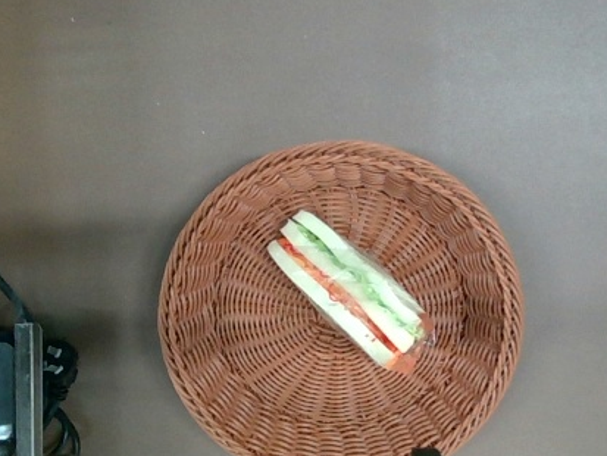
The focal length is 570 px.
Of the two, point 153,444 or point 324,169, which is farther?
point 153,444

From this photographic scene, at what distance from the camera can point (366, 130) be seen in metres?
0.486

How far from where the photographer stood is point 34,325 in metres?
0.446

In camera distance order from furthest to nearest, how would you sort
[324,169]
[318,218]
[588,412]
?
[588,412] → [318,218] → [324,169]

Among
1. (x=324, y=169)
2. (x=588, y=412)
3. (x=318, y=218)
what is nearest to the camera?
(x=324, y=169)

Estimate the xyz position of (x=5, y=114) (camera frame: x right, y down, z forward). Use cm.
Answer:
(-25.5, -9.7, 50.1)

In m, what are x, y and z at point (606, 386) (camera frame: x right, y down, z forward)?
(0.280, 0.146, 0.508)

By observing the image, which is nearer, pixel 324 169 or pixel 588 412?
pixel 324 169

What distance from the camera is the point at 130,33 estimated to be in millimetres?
486

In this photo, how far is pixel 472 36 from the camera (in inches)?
18.55

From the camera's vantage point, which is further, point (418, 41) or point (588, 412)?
point (588, 412)

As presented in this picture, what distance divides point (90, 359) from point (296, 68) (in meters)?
0.323

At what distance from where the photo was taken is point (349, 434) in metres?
0.508

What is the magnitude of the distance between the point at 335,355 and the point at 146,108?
0.880 feet

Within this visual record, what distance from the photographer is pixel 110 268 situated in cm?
51.6

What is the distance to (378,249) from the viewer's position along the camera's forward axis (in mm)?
480

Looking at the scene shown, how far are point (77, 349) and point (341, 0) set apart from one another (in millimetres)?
387

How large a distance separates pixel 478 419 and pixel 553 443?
11.6 centimetres

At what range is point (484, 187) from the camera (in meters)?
0.488

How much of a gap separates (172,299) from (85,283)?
0.366 ft

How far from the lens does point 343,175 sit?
18.07 inches

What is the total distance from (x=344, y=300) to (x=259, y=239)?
116mm

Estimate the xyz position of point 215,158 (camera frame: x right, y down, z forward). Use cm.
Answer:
(-7.5, -5.9, 49.7)
